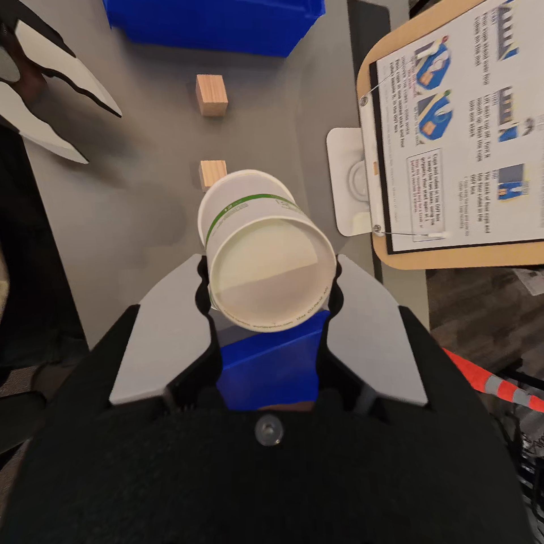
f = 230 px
If you measured from the camera, would pixel (301, 356) or the blue bin near (212, 26) be closer? Answer: the blue bin near (212, 26)
Between pixel (214, 93) and pixel (528, 481), which is further from where the shot was taken? Answer: pixel (528, 481)
what depth is the grey table near (132, 235) at Answer: about 35.8cm
